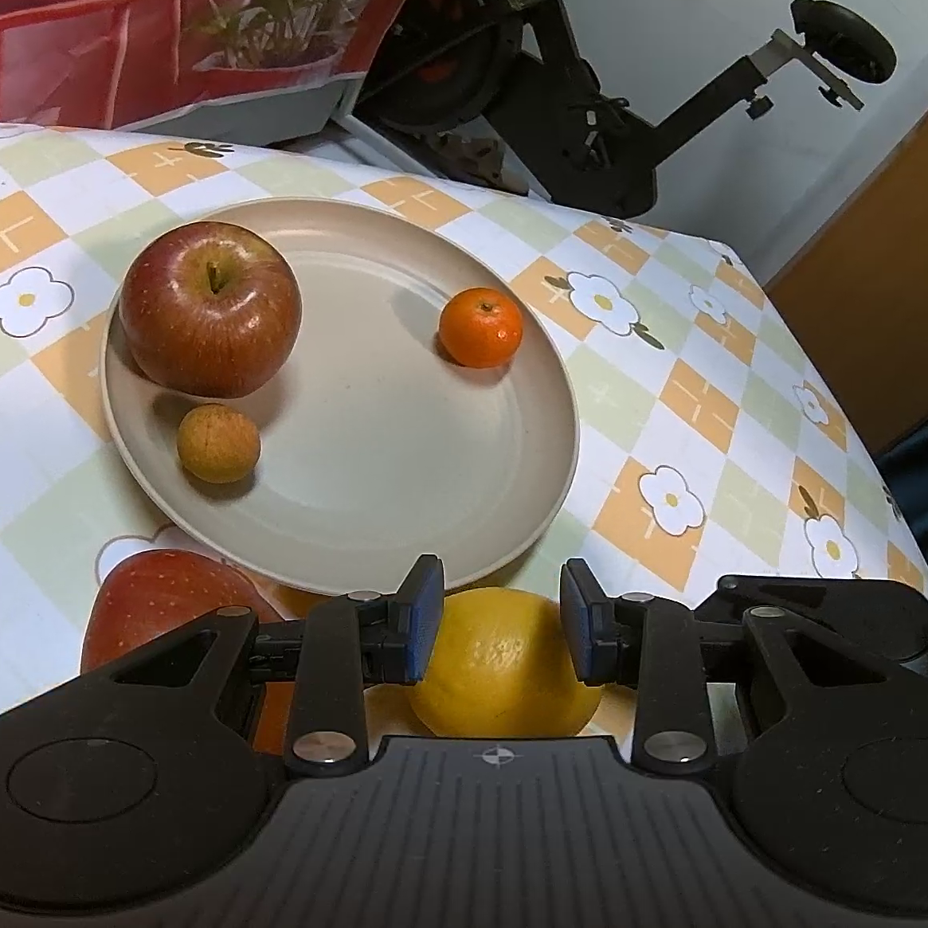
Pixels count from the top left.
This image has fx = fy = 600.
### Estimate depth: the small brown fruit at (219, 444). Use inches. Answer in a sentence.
The z-distance from the camera to the small brown fruit at (219, 444) is 7.0 inches.

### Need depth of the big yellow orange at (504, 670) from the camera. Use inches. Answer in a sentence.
The distance between the lens and the big yellow orange at (504, 670) is 5.9 inches.

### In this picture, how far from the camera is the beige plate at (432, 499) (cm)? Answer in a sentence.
Seen from the camera, the beige plate at (432, 499) lies at a depth of 23.1 centimetres.

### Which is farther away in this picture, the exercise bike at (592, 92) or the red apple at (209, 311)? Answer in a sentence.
Of the exercise bike at (592, 92) and the red apple at (209, 311), the camera is farther from the exercise bike.

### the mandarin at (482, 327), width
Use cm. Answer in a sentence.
The physical width of the mandarin at (482, 327) comes out to 3.9 centimetres.

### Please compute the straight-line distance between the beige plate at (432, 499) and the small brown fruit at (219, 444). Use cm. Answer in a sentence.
Measured point to point, the beige plate at (432, 499) and the small brown fruit at (219, 444) are 8.6 centimetres apart.

